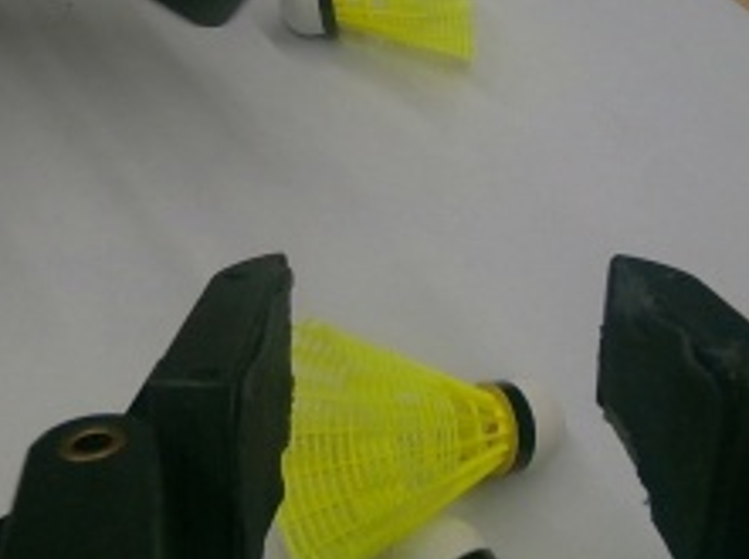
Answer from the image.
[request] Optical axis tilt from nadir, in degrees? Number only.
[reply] 35
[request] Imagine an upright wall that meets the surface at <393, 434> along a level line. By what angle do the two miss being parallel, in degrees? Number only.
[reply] 73
